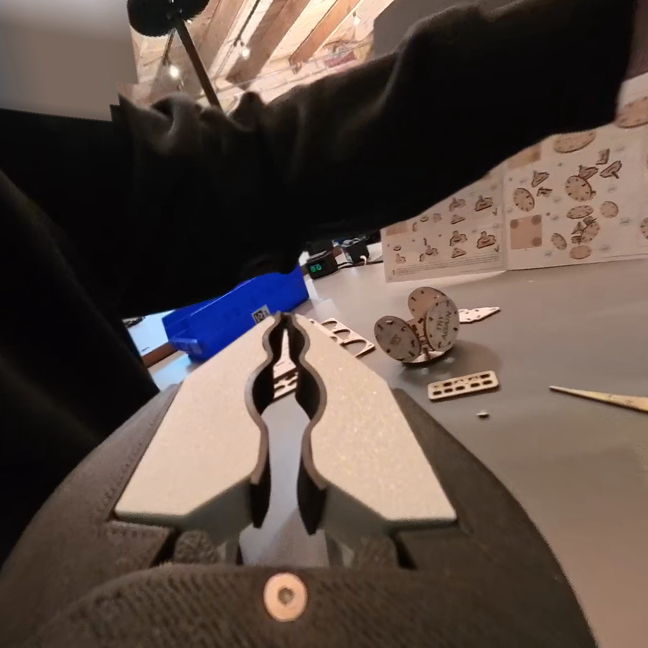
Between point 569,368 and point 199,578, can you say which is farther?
point 569,368

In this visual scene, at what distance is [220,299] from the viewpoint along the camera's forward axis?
2.210ft

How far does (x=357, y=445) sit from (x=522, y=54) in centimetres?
25.9

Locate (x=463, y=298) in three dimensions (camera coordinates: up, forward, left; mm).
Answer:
(30, 487, -176)

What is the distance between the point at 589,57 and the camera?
22.7cm

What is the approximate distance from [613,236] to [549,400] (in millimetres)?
251

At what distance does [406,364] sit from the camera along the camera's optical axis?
391mm

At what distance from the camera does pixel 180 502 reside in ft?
0.20

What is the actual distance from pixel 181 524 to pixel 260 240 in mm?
280

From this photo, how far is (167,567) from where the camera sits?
51mm

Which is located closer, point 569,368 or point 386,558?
point 386,558

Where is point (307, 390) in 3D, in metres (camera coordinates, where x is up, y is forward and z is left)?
(-0.019, 0.102, 0.005)

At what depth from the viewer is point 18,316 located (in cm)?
20.3

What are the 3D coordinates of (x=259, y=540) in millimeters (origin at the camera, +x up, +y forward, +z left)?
(-155, 241, 47)

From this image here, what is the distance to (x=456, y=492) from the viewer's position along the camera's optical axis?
69 millimetres

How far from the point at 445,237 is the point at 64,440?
516 millimetres

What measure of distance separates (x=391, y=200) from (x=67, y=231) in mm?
242

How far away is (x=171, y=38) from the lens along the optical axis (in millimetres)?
4605

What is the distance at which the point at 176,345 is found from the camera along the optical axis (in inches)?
29.88

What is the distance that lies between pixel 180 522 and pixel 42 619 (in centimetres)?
2.2
